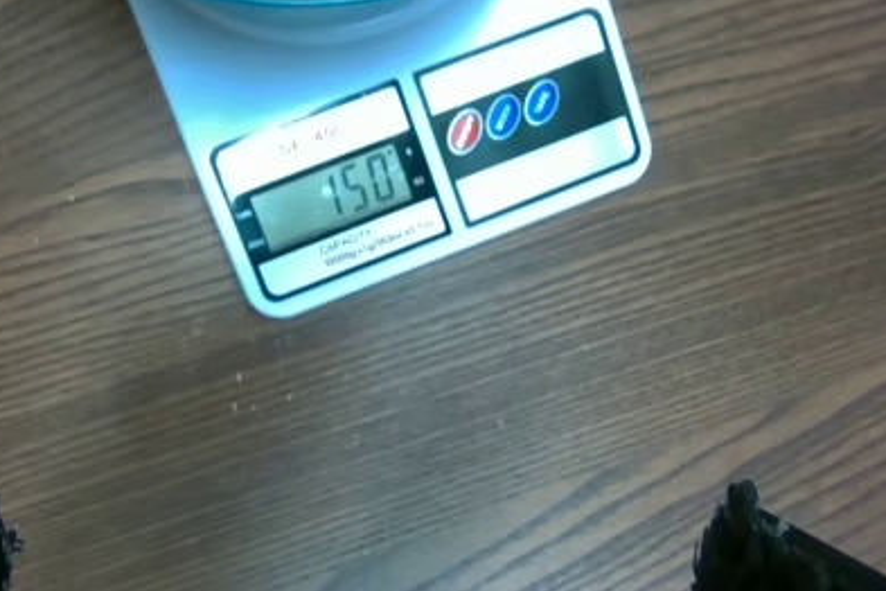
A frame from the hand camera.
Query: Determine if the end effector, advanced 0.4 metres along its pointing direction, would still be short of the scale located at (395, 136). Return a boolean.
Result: false
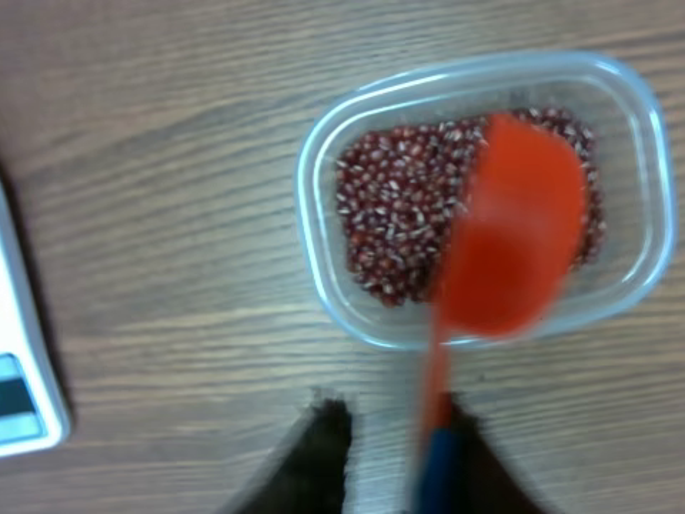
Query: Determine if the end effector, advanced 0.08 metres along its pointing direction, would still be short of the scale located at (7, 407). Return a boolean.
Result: true
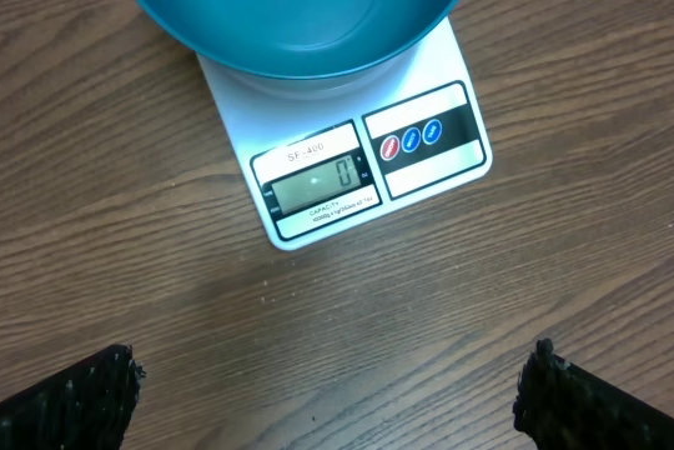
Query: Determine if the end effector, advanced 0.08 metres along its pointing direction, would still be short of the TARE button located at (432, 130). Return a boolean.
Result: true
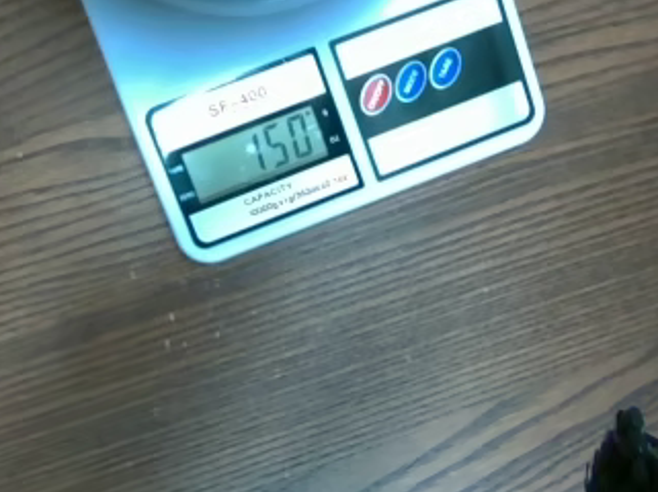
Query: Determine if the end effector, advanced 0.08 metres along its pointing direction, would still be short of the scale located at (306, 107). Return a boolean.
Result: true
